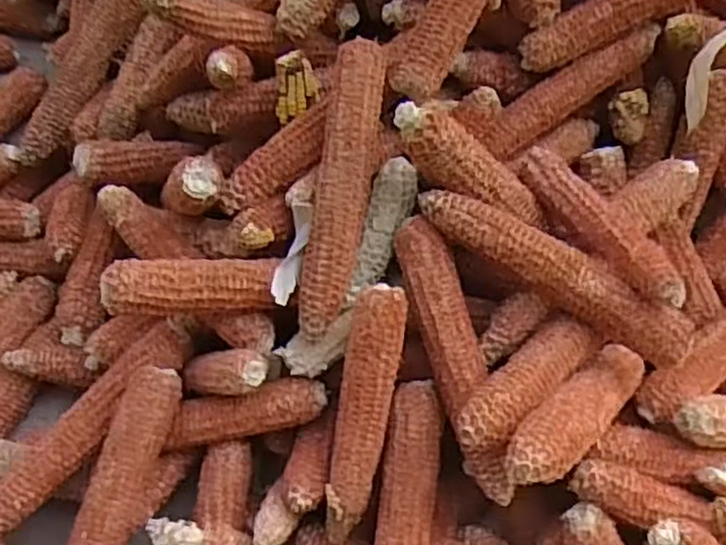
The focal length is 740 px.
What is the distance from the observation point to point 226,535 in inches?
17.08

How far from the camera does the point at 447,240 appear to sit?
1.467 ft

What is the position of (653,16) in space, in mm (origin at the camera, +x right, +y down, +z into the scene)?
(196, -173, 498)

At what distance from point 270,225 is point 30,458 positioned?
202mm

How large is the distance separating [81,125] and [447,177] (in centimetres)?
31.6

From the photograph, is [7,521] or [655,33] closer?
[7,521]

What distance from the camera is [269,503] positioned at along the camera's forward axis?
43.9 centimetres

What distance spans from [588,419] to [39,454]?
1.058 ft

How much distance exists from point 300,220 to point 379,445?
14.4cm

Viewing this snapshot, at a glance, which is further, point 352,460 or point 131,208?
point 131,208

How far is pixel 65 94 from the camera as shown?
592 millimetres

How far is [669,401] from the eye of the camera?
0.442m

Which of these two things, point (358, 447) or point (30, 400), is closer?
point (358, 447)

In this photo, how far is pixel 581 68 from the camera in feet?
1.635

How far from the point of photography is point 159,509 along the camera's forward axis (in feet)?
1.594

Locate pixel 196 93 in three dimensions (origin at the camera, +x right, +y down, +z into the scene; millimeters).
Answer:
(-129, -138, 572)

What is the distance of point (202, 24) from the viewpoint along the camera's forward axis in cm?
48.1

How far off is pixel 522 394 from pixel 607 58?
0.812 feet

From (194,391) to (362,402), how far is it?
0.118m

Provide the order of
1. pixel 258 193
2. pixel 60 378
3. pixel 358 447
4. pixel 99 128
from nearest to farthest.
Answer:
pixel 358 447
pixel 258 193
pixel 60 378
pixel 99 128

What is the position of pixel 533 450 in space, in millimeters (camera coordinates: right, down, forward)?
(82, 85, 354)

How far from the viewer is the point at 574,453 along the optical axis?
14.63 inches

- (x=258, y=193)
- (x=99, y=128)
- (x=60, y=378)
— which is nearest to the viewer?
(x=258, y=193)
